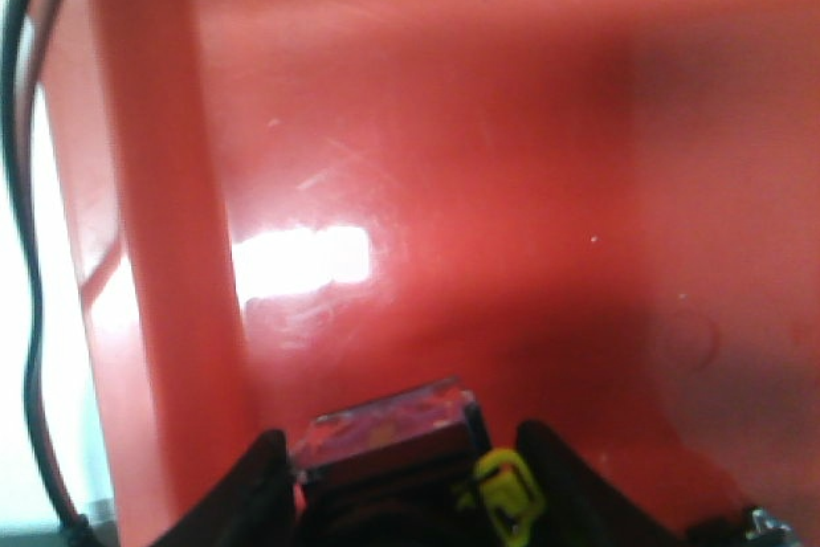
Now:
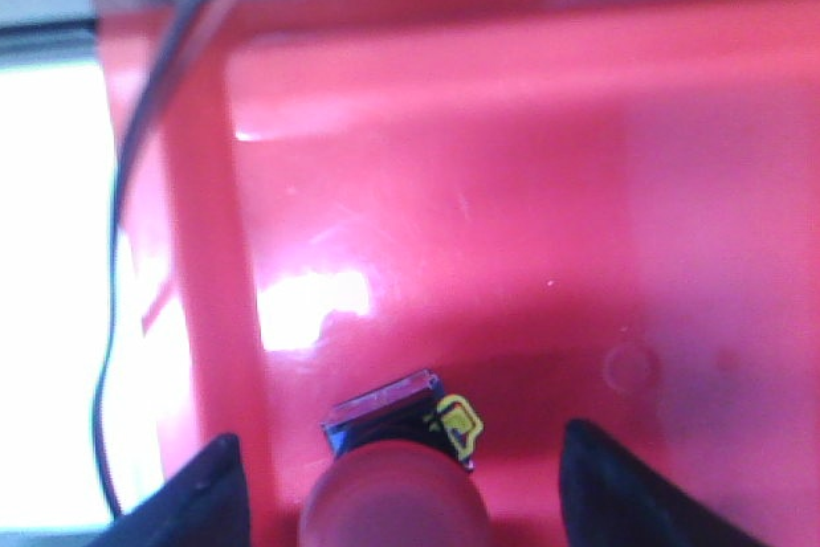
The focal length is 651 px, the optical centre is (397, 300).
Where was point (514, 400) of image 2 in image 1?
[546, 382]
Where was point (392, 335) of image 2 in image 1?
[399, 304]
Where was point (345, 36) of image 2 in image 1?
out of view
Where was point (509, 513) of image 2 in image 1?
hidden
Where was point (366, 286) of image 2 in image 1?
[367, 244]
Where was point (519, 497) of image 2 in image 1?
hidden
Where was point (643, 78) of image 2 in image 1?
out of view
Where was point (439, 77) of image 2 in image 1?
out of view
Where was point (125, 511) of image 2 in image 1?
[79, 512]
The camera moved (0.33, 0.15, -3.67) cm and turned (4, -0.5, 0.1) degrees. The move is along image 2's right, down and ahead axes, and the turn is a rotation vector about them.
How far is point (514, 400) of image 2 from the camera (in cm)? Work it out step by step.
Match in image 1: (546, 382)
Lens distortion: small
With the camera's turn undone = (546, 382) rotated by (-4, 0.5, -0.1) degrees = (554, 429)
Shift in x = 554 − 514 = 40 px
Pixels from centre = 554 − 397 = 157 px
Depth = (focal length × move right − pixels from centre × move ahead) ÷ shift = (651 × 0.33 − 157 × (-3.67)) ÷ 40 = (214.83 − (-576.19)) ÷ 40 = 791.02 ÷ 40 = 19.8 cm
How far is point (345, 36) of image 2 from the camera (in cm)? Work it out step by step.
Match in image 1: out of view, so can't triangulate
Depth ≈ 19.0 cm
